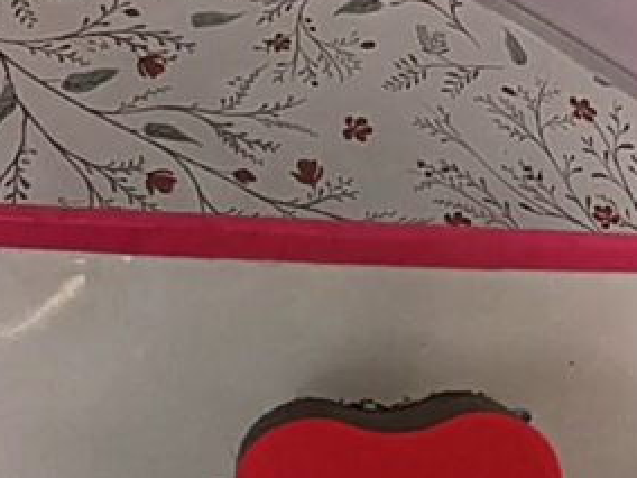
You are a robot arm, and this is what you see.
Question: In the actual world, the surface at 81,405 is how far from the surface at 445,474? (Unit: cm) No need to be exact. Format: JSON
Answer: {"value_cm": 6}

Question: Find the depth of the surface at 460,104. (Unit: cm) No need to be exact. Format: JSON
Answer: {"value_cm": 43}

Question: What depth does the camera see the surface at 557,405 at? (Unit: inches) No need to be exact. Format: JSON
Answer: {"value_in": 5}

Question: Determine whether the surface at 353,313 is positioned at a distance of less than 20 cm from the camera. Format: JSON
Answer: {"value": true}

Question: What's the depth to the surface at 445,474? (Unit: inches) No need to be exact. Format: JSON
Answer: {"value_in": 3}

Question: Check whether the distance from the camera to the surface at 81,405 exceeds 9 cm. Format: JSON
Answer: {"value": true}

